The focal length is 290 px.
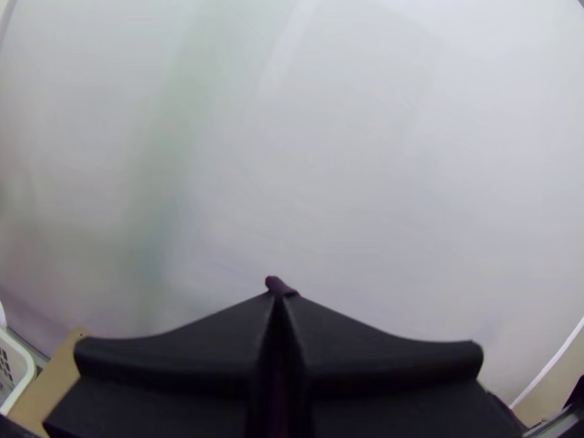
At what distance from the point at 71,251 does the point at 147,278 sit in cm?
18.6

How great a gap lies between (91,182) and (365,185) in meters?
0.478

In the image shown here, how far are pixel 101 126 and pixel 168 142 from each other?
133mm

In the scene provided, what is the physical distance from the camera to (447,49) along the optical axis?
1.232 feet

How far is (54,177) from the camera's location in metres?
0.423

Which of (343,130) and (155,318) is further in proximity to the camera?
(155,318)

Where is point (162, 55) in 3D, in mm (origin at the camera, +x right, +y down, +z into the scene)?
(-196, -254, 370)

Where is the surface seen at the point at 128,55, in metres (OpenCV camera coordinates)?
(-0.257, -0.264, 0.362)

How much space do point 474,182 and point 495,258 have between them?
0.188 m

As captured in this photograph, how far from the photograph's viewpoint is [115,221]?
465mm

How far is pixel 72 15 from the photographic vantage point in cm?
31.6

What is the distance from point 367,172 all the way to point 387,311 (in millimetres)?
285

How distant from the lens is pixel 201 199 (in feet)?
1.506

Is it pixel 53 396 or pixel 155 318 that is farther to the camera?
pixel 155 318

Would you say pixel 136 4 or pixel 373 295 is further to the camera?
pixel 373 295

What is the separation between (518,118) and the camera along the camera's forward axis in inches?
16.22

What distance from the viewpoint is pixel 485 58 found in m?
0.377

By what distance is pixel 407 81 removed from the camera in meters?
0.398

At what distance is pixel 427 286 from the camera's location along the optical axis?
52.8cm

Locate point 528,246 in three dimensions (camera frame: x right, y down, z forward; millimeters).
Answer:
(540, 60, 504)

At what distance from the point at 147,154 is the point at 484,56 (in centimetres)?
60.7
